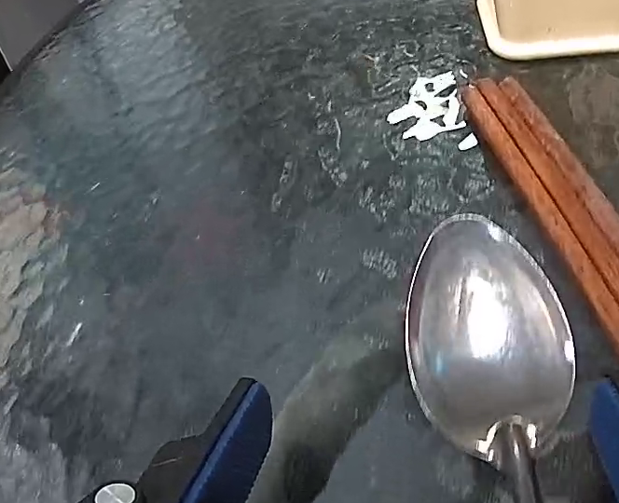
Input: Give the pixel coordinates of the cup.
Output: Cup not found.
